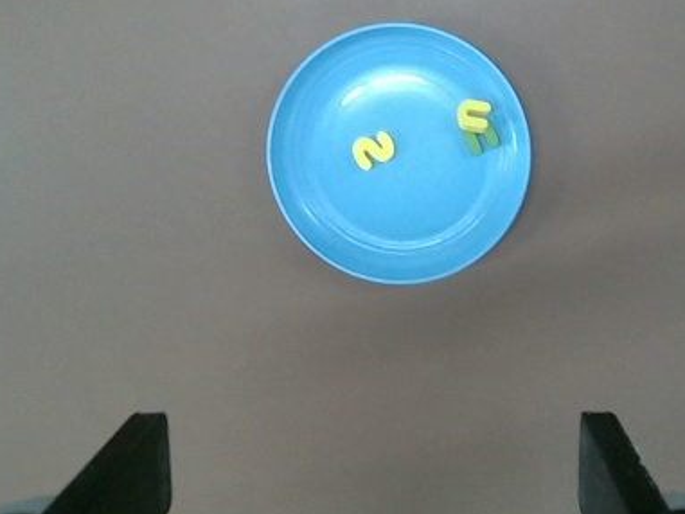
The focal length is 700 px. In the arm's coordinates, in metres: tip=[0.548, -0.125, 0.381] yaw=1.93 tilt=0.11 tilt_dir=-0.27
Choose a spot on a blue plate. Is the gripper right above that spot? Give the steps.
Blue plate: at (418, 218)
Where the gripper would land: (440, 156)
Error right in the image ~ -0.018 m
Error up in the image ~ -0.049 m
Image right, in the arm's axes = (cos(yaw), sin(yaw)) = (cos(1.93), sin(1.93)) = (-0.352, 0.936)
Image up, in the arm's axes = (-sin(yaw), cos(yaw)) = (-0.936, -0.352)
Move = error right * image right + error up * image up = -0.018 * (-0.352, 0.936) + (-0.049) * (-0.936, -0.352) = (0.052, 0.000) m
Target = tip + move = (0.548, -0.125) + (0.052, 0.000) = (0.600, -0.125) m
Distance to move = sqrt(0.052**2 + 0.000**2) = 0.052 m
Lined up (within 0.02 m)? 0.052 >= 0.02, so no
